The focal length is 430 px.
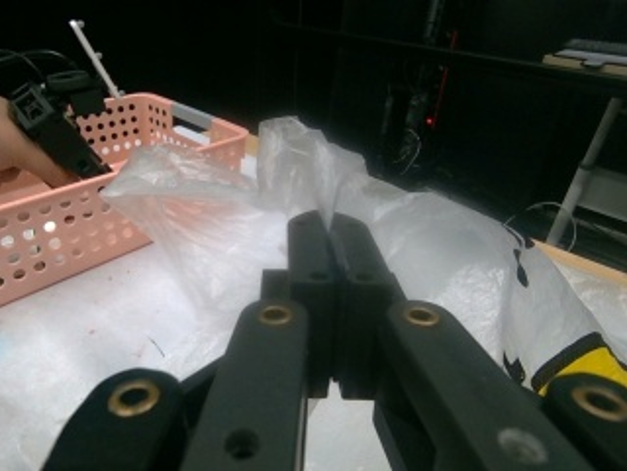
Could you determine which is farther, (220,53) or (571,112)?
(571,112)

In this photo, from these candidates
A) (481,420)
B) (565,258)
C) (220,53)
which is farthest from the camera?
(220,53)

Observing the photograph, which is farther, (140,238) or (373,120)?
(373,120)

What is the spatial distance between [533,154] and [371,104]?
2.026ft

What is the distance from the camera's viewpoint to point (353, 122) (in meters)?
1.62

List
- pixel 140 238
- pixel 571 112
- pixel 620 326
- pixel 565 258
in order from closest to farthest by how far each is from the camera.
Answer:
pixel 620 326 < pixel 140 238 < pixel 565 258 < pixel 571 112

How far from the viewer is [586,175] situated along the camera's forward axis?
1437 mm

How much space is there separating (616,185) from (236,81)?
4.140 ft

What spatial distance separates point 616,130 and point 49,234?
5.208 feet

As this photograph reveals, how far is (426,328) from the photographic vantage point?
68 mm

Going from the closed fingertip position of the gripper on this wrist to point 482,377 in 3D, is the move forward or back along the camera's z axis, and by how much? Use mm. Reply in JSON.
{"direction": "back", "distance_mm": 55}

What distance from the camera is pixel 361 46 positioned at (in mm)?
1192

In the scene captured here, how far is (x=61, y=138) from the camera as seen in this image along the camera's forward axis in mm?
354

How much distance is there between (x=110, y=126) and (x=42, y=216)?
257 mm

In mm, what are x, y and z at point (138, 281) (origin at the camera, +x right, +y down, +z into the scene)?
(-146, 38, 346)

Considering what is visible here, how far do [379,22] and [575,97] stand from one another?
0.70 m

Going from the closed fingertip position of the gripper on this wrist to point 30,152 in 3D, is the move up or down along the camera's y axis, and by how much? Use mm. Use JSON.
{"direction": "up", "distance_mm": 78}

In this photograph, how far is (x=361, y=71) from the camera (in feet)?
5.00

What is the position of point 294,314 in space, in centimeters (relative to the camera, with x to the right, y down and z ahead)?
(-0.3, 1.3, 7.1)

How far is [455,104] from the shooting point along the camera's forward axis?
184.6cm

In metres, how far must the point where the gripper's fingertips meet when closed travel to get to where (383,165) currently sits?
1.79

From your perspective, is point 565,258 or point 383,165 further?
point 383,165

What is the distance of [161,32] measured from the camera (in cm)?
105.0

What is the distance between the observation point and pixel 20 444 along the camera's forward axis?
8.80 inches

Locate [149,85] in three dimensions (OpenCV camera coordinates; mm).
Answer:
(-431, -395, 1096)

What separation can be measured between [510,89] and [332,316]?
179.4cm

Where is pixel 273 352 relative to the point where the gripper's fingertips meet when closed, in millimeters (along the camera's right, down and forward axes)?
(-8, 10, -51)
